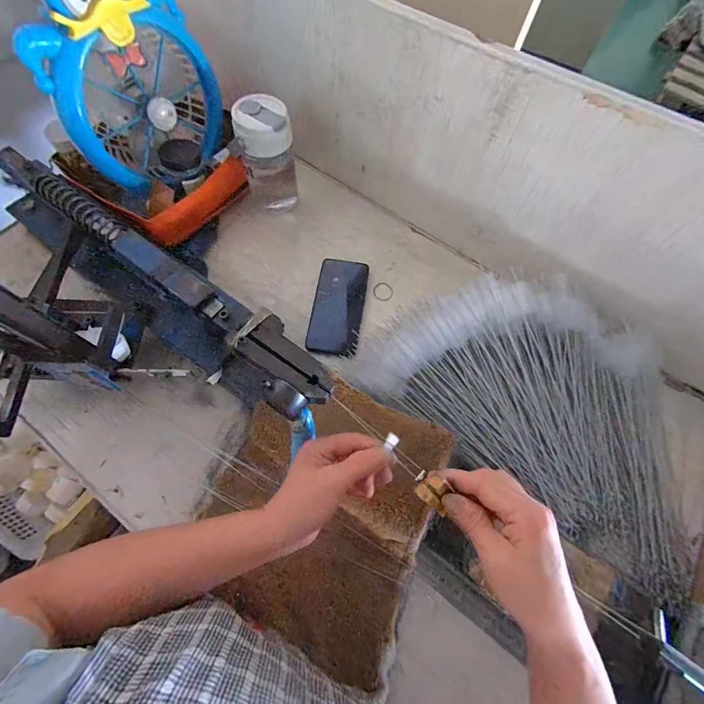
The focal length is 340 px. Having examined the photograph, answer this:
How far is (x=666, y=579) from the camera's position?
1.314 ft

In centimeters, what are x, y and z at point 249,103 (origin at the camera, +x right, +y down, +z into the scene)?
(-14.3, -34.7, 47.6)

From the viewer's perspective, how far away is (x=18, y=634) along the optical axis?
20.2 centimetres

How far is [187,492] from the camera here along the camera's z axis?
43.2 cm

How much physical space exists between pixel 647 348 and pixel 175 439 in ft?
2.101

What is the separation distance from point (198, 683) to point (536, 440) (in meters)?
0.399

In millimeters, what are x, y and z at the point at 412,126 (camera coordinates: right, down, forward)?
(85, -317, 481)

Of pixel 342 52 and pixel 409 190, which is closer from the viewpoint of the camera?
pixel 342 52

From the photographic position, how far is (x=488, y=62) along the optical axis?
1.215 ft

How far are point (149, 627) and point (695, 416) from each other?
0.678 meters

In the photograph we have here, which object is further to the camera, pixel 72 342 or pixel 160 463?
pixel 160 463

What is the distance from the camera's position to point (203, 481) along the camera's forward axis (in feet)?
1.432

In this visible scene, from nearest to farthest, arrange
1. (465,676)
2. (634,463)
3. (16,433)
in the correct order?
(465,676), (634,463), (16,433)

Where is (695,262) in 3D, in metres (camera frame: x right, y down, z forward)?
(0.387, -0.100, 0.385)

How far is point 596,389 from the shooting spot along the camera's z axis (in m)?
0.456

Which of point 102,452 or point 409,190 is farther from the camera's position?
point 409,190

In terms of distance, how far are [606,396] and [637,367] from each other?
5.9cm

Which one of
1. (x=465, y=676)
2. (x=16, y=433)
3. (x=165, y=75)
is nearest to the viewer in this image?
(x=465, y=676)

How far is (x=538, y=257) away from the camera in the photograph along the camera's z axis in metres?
0.487

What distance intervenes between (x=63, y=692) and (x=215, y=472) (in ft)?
0.875

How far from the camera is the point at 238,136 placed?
478 millimetres

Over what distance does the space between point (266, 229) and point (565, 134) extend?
431 mm

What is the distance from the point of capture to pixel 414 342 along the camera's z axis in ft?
1.421
